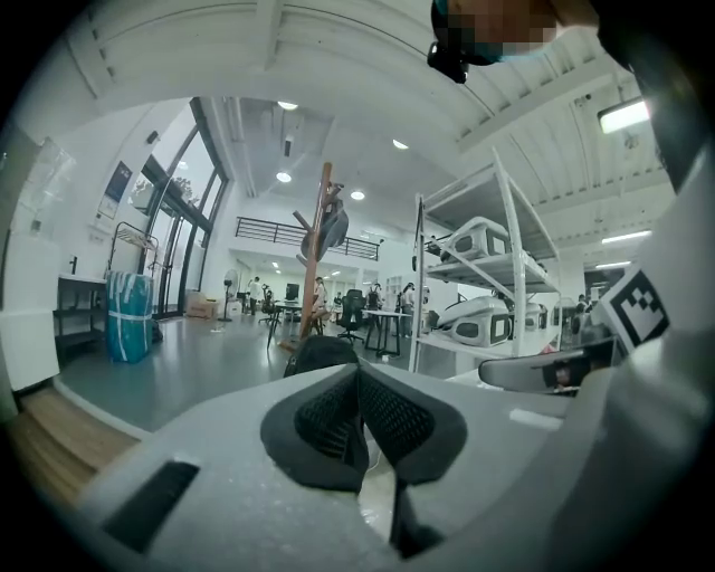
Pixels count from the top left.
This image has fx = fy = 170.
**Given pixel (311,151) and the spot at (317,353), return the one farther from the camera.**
pixel (311,151)

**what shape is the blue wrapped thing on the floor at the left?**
it's roughly a tall cylinder.

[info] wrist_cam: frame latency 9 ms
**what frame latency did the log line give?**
9 ms

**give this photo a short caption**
gripper's view of a bright, open workspace

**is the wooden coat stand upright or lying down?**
it's standing upright.

